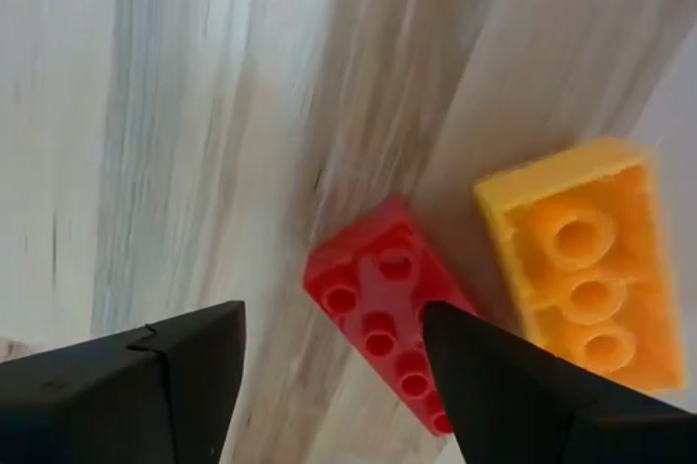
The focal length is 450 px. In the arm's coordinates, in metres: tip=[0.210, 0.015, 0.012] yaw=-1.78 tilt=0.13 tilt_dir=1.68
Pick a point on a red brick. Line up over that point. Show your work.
Red brick: at (386, 330)
Where the gripper would land: (337, 315)
Offset right in the picture ~ 0.012 m
Offset up in the picture ~ -0.003 m
Picture right, in the arm's axes = (cos(yaw), sin(yaw)) = (cos(-1.78), sin(-1.78)) = (-0.208, -0.978)
Picture up, in the arm's axes = (-sin(yaw), cos(yaw)) = (0.978, -0.208)
Move = offset right * picture right + offset up * picture up = 0.012 * (-0.208, -0.978) + (-0.003) * (0.978, -0.208) = (-0.005, -0.011) m
Goal = tip + move = (0.210, 0.015) + (-0.005, -0.011) = (0.205, 0.004) m
Distance to move = sqrt((-0.005)**2 + (-0.011)**2) = 0.012 m
Lined up already (within 0.02 m)? 0.012 < 0.02, so yes
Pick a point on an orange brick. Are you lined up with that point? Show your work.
Orange brick: at (578, 262)
Where the gripper would land: (337, 315)
Offset right in the picture ~ 0.051 m
Offset up in the picture ~ 0.020 m
Picture right, in the arm's axes = (cos(yaw), sin(yaw)) = (cos(-1.78), sin(-1.78)) = (-0.208, -0.978)
Picture up, in the arm's axes = (-sin(yaw), cos(yaw)) = (0.978, -0.208)
Move = offset right * picture right + offset up * picture up = 0.051 * (-0.208, -0.978) + 0.020 * (0.978, -0.208) = (0.009, -0.054) m
Goal = tip + move = (0.210, 0.015) + (0.009, -0.054) = (0.219, -0.039) m
Distance to move = sqrt(0.009**2 + (-0.054)**2) = 0.055 m
Lined up (within 0.02 m)? 0.055 >= 0.02, so no
